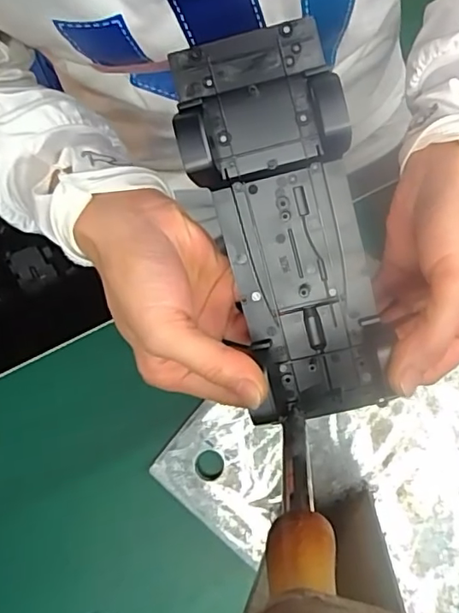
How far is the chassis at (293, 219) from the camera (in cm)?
26.2
